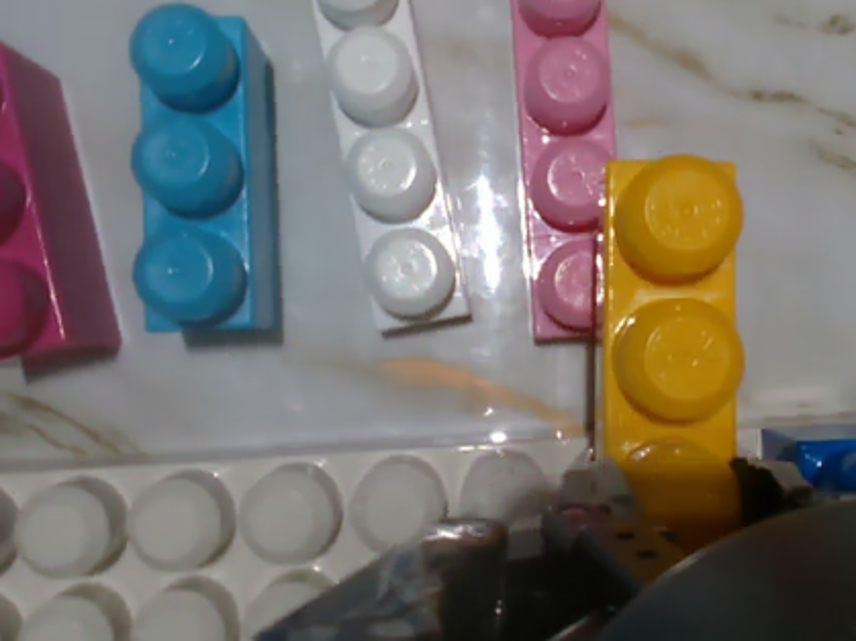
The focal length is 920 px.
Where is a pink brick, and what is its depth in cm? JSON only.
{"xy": [19, 301], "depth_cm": 25.8}
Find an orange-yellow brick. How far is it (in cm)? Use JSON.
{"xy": [673, 364], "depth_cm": 19.3}
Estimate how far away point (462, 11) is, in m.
0.32
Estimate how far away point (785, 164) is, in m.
0.32
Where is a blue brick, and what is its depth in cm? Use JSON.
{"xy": [205, 143], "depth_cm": 26.0}
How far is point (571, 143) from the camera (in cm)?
28.2
